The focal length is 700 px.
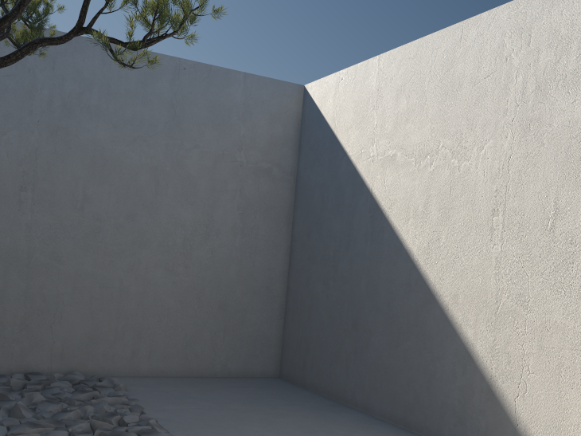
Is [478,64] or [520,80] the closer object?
[520,80]

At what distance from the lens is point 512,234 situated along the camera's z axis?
409cm

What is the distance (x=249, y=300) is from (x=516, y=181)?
3.02 metres

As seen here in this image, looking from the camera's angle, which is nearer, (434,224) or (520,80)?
(520,80)

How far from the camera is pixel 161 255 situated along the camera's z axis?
6.07 meters

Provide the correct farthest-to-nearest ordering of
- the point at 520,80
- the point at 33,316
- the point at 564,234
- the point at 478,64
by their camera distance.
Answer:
1. the point at 33,316
2. the point at 478,64
3. the point at 520,80
4. the point at 564,234

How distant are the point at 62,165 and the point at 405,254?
283 cm

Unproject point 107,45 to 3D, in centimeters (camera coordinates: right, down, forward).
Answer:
(-52, -48, 203)

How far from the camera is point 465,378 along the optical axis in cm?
429

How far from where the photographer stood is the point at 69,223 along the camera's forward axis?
5.74 m

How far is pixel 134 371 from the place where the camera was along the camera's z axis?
19.5ft

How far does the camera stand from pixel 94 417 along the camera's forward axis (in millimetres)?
4274

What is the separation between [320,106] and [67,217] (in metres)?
2.39

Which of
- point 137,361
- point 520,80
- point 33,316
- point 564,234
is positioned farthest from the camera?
point 137,361

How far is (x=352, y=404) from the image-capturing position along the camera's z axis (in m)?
5.38

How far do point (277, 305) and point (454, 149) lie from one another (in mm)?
2581

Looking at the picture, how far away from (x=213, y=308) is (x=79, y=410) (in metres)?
2.03

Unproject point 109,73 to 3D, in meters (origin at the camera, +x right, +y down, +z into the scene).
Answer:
(-1.49, -1.18, 5.93)

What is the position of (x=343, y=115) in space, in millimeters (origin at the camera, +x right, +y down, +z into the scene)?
(446, -859, 6013)

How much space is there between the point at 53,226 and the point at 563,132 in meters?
3.88

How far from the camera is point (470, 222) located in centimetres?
442

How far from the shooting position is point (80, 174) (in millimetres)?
5795

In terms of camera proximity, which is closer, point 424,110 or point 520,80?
point 520,80
